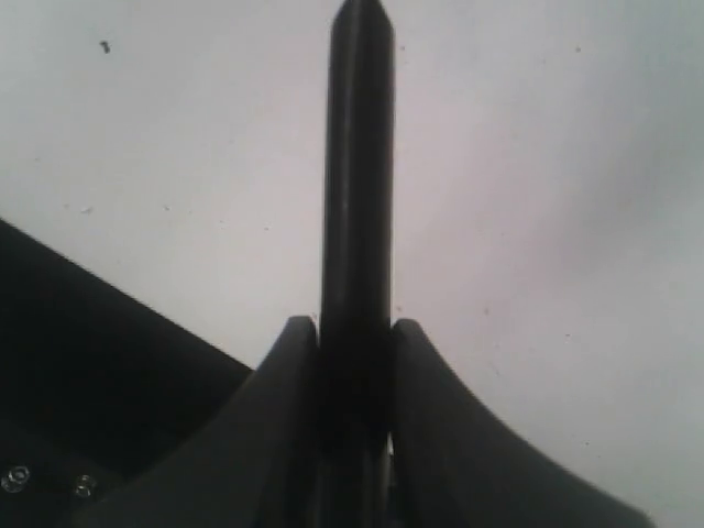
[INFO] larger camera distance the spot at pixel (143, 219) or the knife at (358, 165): the spot at pixel (143, 219)
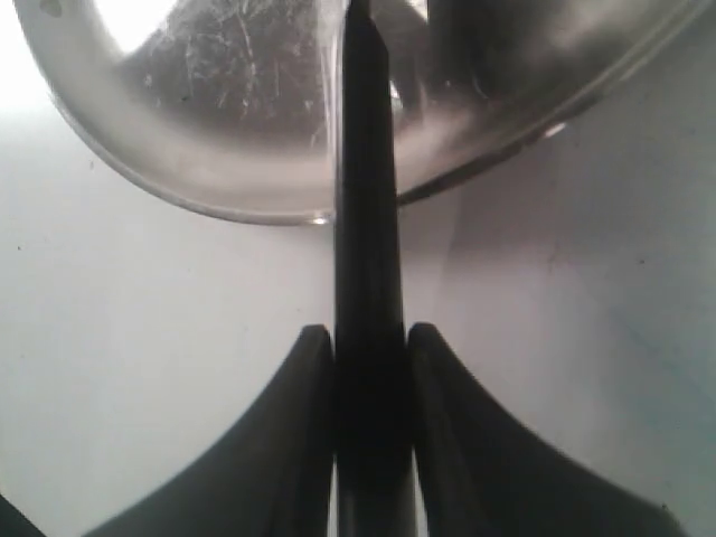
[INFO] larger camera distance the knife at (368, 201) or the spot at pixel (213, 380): the spot at pixel (213, 380)
